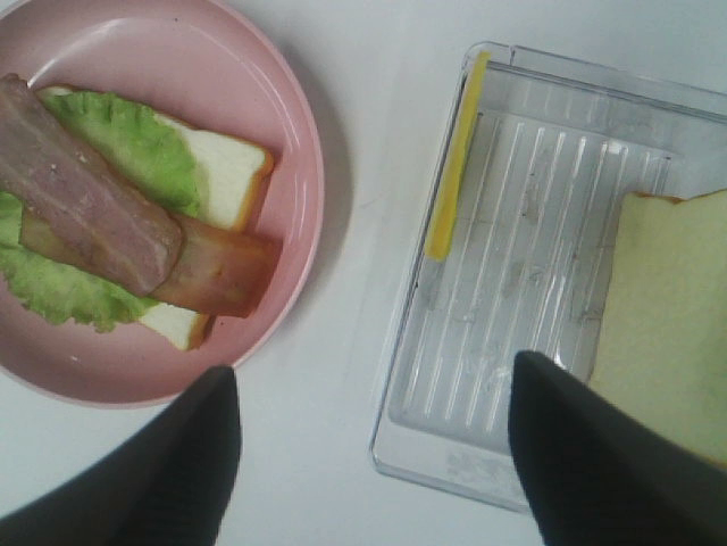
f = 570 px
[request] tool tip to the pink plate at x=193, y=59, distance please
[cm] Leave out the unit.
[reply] 23.7
